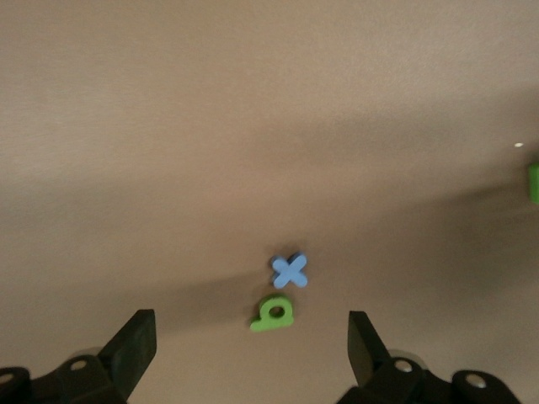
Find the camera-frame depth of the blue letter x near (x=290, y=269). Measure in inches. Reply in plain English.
9.1 inches, roughly.
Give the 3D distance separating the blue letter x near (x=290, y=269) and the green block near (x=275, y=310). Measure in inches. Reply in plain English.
About 1.5 inches.
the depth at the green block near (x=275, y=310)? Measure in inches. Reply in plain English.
That's 9.6 inches.
